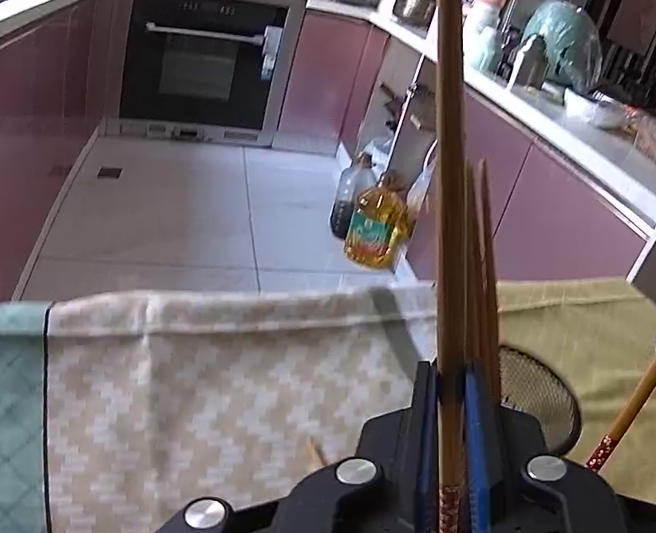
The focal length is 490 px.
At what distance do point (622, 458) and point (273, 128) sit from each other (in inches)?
93.04

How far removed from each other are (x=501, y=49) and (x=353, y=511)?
5.264ft

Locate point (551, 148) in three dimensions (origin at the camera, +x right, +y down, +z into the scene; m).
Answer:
(0.479, -0.262, 0.971)

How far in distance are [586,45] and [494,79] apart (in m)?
0.59

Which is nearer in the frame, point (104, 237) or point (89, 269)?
point (89, 269)

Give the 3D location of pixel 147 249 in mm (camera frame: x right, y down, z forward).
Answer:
(-647, -54, 1659)

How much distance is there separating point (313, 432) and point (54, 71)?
1584mm

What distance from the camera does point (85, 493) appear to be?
246 mm

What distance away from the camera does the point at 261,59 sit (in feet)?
7.32

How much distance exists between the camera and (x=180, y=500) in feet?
0.85

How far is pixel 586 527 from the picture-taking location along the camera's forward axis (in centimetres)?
5.9

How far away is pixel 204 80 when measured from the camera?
2.25 meters

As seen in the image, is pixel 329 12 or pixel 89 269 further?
pixel 329 12

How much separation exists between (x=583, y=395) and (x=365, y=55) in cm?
219.9

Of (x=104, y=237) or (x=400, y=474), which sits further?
(x=104, y=237)

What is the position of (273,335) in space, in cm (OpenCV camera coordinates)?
(-4.4, 5.3, 38.2)

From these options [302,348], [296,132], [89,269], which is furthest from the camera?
[296,132]

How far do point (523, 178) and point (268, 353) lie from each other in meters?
0.91

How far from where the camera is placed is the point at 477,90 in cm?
129.4

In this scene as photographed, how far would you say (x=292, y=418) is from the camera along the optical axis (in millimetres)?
331

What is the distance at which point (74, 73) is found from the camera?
1.59m

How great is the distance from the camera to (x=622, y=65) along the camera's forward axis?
308.6 cm

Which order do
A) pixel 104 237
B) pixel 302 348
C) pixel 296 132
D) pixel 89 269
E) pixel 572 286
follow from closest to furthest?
pixel 302 348
pixel 572 286
pixel 89 269
pixel 104 237
pixel 296 132
